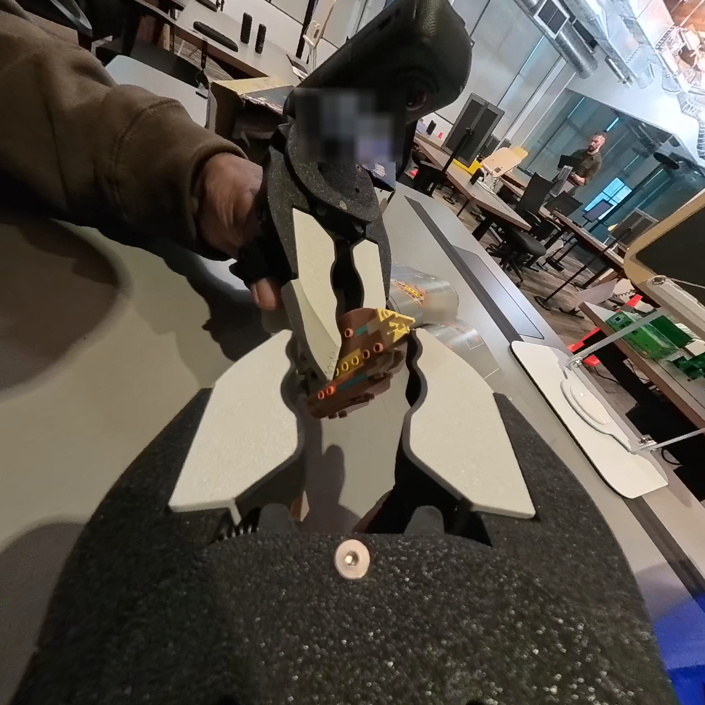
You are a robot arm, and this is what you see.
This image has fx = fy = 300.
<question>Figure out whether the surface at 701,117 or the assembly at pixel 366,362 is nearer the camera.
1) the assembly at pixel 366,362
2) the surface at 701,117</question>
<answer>1</answer>
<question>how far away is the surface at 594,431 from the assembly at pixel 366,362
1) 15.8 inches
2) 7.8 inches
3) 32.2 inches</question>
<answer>1</answer>
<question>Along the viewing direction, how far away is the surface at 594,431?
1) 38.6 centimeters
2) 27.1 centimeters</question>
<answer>1</answer>
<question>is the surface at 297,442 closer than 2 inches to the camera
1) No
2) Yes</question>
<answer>1</answer>
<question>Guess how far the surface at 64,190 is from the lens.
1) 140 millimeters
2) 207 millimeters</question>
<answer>2</answer>
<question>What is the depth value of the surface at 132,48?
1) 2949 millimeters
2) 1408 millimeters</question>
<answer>2</answer>
